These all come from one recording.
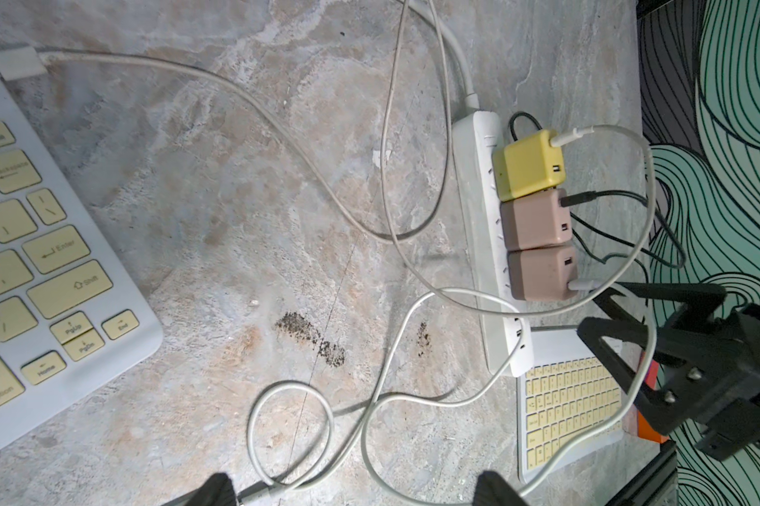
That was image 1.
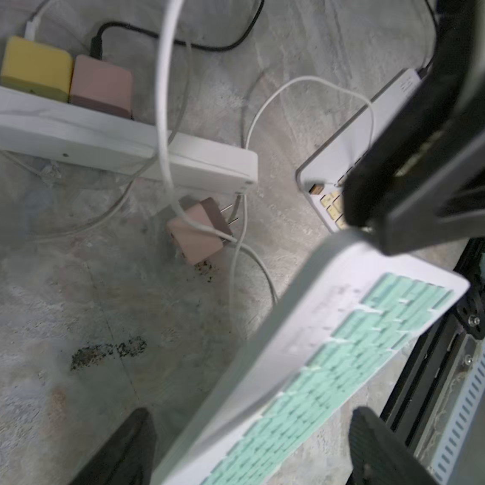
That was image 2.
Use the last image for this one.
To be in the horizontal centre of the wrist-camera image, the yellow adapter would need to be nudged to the right.
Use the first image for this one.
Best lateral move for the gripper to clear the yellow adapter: left.
